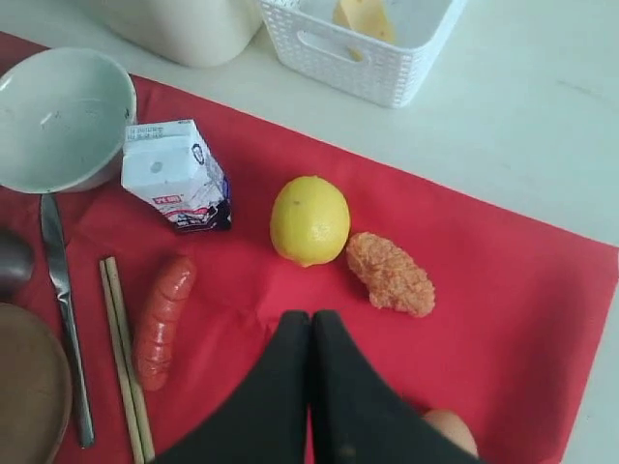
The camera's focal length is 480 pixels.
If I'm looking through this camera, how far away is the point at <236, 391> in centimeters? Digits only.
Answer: 8.0
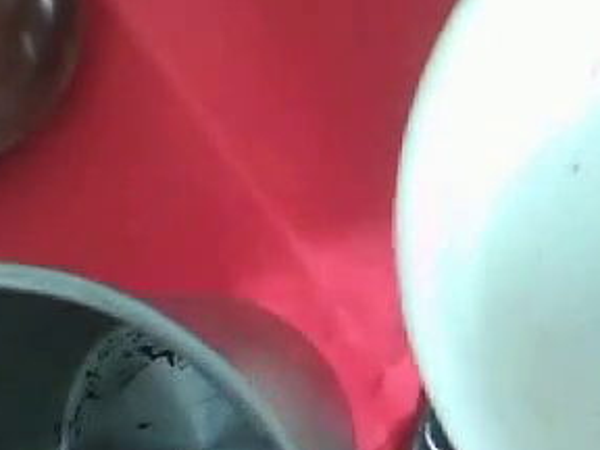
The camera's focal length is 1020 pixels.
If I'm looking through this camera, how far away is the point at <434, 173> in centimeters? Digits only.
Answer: 16.6
